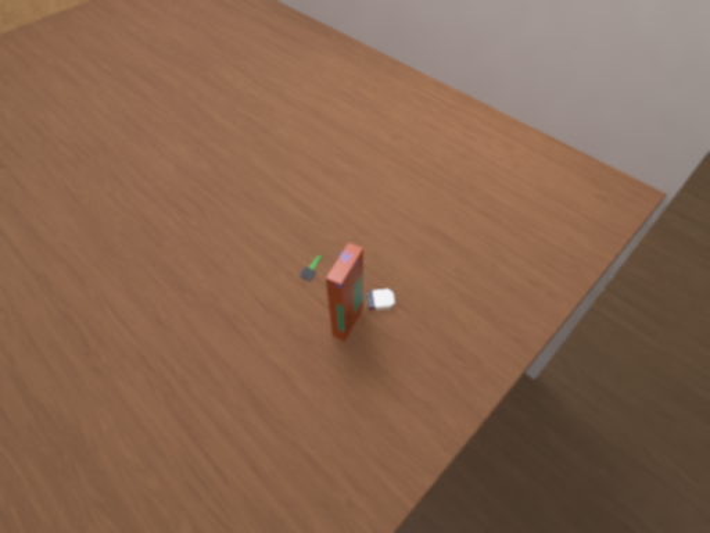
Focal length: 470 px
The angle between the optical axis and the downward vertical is 36 degrees.
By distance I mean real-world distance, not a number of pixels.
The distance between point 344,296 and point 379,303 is 11.9 cm.
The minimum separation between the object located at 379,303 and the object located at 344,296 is 0.7 cm.
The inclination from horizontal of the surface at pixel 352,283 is 90 degrees.
